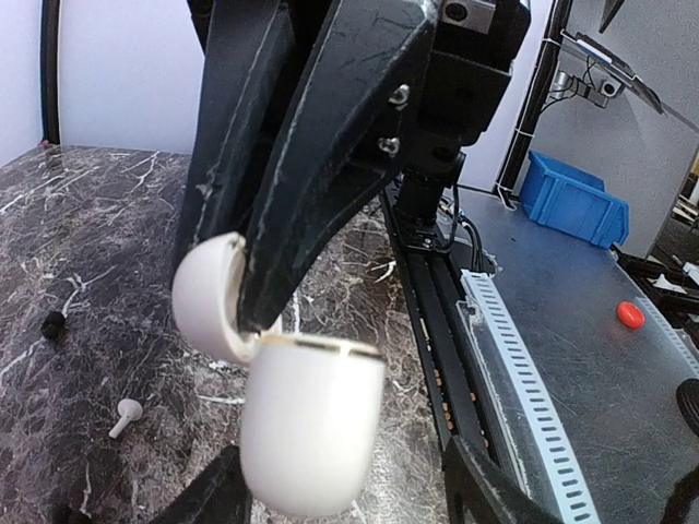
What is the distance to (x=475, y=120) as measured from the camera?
0.107m

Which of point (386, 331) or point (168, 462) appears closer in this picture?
point (168, 462)

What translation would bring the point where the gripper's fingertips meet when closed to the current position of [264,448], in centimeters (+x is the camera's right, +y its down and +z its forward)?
(-1.3, -2.8, -4.4)

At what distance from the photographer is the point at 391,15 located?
0.066 meters

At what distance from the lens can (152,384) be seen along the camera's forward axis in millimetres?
245

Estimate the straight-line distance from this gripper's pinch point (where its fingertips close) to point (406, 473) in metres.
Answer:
0.169

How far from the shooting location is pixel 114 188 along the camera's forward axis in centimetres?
47.8

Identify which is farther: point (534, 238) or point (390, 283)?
point (534, 238)

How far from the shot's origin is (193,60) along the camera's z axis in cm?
60.1

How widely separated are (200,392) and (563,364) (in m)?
0.355

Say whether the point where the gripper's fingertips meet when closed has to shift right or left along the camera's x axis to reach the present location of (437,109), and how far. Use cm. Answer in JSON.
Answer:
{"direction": "right", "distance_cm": 2.8}

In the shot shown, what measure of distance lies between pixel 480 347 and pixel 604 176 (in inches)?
37.03

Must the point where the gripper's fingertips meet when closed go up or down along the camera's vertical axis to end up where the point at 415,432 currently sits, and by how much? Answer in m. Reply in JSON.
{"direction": "down", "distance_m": 0.073}

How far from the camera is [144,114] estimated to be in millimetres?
654

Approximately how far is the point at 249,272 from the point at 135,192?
507mm

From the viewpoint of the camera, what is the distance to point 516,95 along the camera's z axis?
0.650m

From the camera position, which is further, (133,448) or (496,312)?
(496,312)

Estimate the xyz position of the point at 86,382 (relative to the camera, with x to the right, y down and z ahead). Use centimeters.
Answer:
(-19.1, 9.0, 22.8)

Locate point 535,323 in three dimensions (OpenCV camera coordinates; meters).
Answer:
(0.230, 0.071, 0.398)

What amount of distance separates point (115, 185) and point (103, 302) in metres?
0.274

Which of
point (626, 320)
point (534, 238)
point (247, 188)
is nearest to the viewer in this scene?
point (247, 188)

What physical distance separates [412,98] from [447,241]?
43.8 centimetres

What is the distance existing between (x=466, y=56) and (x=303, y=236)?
0.069 metres

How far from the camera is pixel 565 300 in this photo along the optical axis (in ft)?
1.493

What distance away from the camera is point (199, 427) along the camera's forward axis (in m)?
0.228

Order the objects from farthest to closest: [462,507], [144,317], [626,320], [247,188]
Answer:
[626,320], [144,317], [247,188], [462,507]

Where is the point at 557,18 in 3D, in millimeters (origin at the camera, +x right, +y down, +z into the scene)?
(419, -474, 530)
